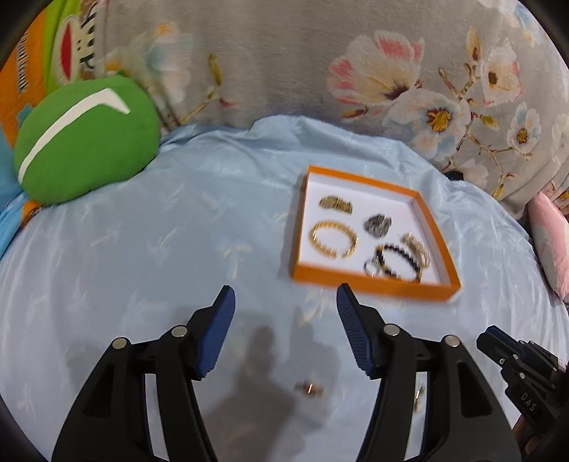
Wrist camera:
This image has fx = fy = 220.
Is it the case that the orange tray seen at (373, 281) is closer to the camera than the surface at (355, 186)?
Yes

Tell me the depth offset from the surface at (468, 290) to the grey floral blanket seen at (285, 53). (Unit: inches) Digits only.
3.0

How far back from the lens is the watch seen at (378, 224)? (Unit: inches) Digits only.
11.1

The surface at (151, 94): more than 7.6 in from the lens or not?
Yes

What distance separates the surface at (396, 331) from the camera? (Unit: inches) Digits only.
2.7

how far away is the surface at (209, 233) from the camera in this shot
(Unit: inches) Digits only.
9.7

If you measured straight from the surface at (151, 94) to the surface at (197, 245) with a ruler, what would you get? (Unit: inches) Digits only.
15.6

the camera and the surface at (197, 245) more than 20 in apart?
No

